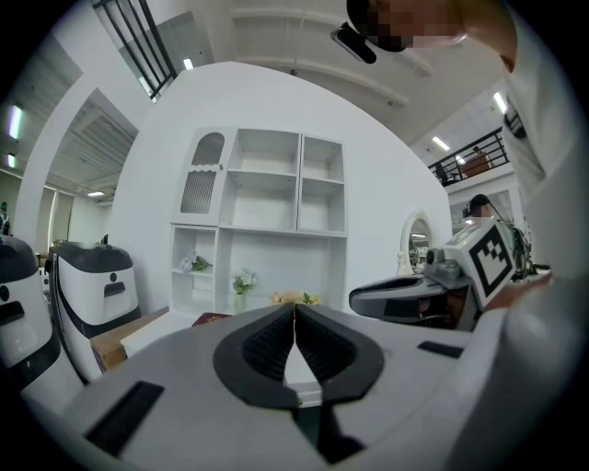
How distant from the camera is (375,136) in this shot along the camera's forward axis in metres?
1.173

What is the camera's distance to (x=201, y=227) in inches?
25.71

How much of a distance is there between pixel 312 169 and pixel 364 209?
0.531 metres

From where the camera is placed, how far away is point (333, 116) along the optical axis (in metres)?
1.108

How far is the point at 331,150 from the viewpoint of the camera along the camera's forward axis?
88.9 cm

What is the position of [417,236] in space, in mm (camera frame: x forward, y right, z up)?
(1143, 1265, -20)

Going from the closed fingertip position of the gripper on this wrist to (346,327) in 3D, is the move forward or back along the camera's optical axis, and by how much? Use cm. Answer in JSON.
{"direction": "back", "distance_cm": 4.6}

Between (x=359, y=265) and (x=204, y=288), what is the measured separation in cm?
115.2

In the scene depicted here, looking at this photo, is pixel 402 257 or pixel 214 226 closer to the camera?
pixel 214 226

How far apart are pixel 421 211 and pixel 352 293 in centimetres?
161.3

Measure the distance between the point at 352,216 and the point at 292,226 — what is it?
21.73 inches

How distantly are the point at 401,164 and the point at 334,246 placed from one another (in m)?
1.280

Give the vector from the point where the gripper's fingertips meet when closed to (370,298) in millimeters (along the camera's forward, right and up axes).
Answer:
(24, 77, -17)

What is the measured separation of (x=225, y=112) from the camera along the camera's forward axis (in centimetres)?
95.9

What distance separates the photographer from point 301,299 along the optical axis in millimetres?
498

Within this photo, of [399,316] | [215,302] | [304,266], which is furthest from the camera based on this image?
[304,266]

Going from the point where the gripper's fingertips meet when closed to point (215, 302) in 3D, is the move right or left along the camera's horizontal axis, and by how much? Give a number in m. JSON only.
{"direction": "left", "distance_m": 0.419}

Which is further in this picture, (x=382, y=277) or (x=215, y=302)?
(x=382, y=277)

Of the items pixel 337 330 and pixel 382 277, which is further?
pixel 382 277

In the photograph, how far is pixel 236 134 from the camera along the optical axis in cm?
71.5

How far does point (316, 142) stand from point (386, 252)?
103.3 cm

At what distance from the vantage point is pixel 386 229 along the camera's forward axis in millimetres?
1075

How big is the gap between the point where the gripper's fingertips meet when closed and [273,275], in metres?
0.850

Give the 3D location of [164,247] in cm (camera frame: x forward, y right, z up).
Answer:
(82.5, -97.6, -9.8)

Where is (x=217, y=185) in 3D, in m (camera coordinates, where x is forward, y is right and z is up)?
(0.669, -0.406, 0.267)

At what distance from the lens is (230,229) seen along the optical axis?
728 mm

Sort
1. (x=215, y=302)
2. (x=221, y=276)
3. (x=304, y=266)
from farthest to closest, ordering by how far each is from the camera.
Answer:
(x=304, y=266) > (x=221, y=276) > (x=215, y=302)
